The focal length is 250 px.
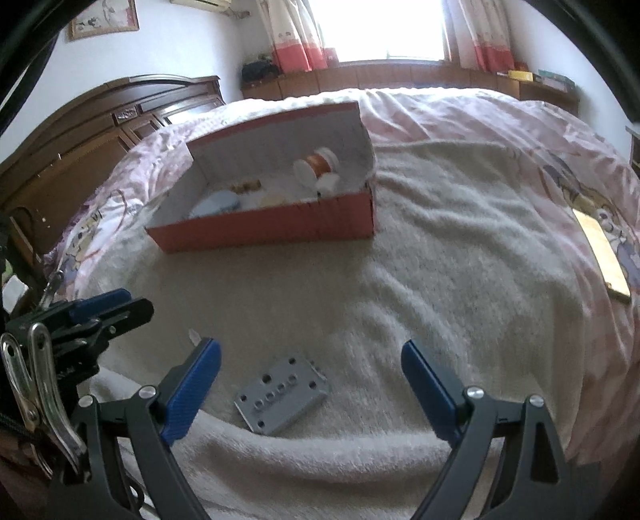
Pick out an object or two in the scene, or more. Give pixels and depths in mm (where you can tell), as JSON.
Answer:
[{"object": "orange-and-white bottle", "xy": [316, 166], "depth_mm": 262}, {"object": "red cardboard box", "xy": [272, 230], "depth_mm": 233}, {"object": "dark wooden headboard", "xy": [100, 132]}, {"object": "wooden slat", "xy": [600, 250]}]

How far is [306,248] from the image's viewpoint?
236 millimetres

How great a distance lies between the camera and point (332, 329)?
0.179 metres

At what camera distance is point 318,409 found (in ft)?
0.481

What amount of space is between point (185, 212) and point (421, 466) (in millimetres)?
407

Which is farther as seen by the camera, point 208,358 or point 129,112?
point 129,112

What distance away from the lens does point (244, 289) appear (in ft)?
0.732

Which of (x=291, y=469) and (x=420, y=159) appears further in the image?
(x=420, y=159)

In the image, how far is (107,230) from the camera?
422 mm

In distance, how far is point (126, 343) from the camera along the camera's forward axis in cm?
21.8

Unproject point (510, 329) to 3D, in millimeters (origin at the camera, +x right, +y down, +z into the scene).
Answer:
(148, 41, 132)

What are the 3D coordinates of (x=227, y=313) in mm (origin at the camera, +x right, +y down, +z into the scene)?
(-74, 36, 211)

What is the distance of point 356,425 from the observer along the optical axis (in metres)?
0.134

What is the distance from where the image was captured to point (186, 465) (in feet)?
0.374

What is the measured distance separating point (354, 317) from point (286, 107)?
0.626 meters

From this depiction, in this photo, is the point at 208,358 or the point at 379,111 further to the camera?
the point at 379,111

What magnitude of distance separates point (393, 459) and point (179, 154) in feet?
2.761

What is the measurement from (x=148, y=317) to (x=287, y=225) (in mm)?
144
